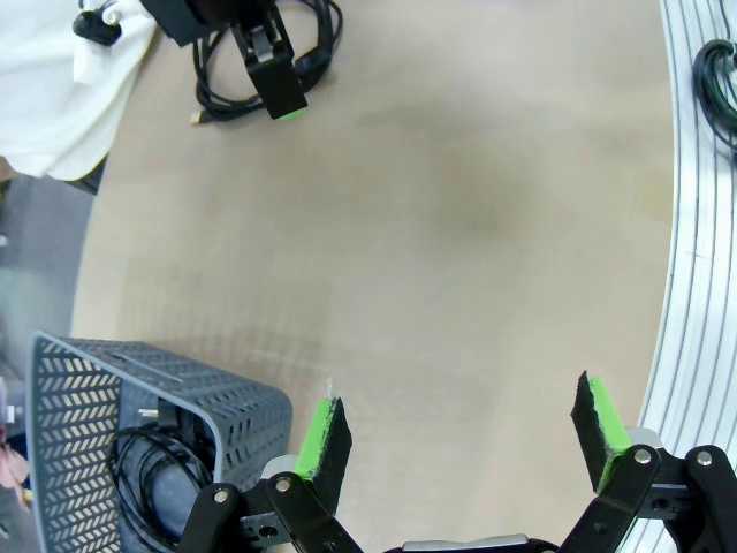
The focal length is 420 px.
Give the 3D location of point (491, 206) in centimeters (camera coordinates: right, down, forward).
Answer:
(9.8, -6.1, 32.3)

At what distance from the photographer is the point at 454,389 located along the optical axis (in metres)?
0.318

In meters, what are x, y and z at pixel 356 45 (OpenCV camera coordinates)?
(-0.013, -0.231, 0.362)

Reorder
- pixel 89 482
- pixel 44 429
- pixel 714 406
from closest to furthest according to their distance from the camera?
pixel 714 406, pixel 44 429, pixel 89 482

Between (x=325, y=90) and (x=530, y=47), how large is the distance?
19.8 centimetres

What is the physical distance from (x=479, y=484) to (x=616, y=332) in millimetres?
165

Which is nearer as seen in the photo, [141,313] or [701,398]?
[701,398]

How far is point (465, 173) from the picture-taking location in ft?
1.082

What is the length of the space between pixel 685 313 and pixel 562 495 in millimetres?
184

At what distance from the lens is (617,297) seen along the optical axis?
11.58 inches

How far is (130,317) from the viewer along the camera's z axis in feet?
1.304

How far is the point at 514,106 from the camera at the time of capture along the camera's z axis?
32.4 cm

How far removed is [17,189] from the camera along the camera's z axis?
1.809 meters

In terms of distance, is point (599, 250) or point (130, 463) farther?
point (130, 463)

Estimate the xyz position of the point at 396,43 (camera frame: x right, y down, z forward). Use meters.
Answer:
(0.026, -0.228, 0.353)

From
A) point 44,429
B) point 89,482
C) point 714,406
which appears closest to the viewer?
point 714,406

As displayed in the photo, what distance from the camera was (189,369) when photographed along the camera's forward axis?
329 mm

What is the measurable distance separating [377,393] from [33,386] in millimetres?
309

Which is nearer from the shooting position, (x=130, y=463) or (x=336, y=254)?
(x=336, y=254)

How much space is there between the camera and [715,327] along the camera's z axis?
0.896ft

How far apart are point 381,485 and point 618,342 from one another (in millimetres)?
228

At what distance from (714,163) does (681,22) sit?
0.552 ft

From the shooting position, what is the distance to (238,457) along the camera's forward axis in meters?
0.250
